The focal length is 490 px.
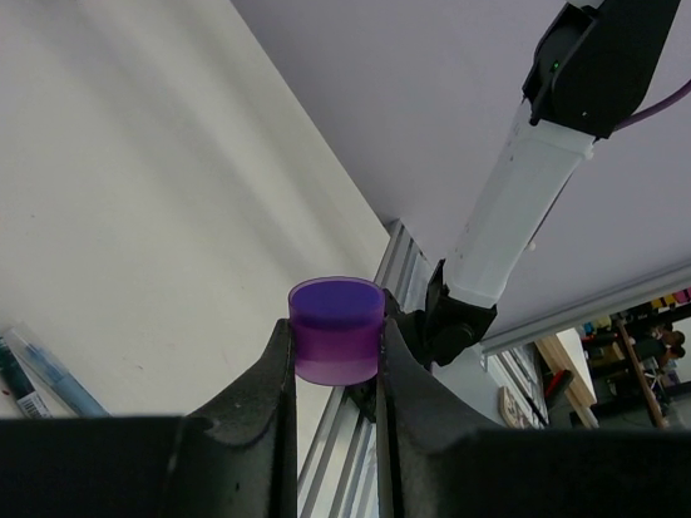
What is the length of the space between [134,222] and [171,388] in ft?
0.424

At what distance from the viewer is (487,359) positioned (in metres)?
0.902

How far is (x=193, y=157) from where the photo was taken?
0.466m

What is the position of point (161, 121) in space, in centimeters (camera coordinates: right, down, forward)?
(-16.8, -12.6, 44.9)

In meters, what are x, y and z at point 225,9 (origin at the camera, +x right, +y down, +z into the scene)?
(-0.158, -0.327, 0.646)

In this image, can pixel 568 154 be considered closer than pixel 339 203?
Yes

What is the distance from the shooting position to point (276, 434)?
0.085m

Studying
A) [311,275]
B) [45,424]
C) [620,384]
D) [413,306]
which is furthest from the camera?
[620,384]

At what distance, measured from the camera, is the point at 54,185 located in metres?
0.331

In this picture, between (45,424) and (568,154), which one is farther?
(568,154)

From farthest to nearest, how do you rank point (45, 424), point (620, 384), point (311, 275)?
point (620, 384) > point (311, 275) > point (45, 424)

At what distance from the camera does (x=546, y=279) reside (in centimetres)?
82.7

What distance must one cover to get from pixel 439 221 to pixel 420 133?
0.152 m

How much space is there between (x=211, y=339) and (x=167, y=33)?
1.099 ft

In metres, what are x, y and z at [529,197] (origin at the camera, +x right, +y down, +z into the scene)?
(0.158, -0.053, 0.423)

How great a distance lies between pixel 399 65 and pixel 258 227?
369 millimetres

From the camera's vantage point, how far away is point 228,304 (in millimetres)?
421

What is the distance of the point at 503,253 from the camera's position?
0.458m

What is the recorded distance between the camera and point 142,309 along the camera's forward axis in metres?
0.347

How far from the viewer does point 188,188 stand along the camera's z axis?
1.449ft

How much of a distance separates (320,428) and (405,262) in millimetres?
384

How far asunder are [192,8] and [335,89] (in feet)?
0.807

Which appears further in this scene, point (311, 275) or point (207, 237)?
point (311, 275)
